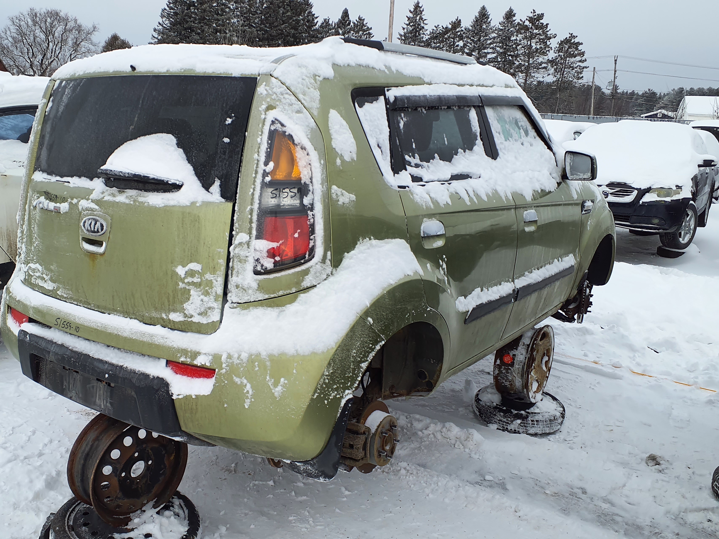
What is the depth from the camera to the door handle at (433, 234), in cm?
222.2
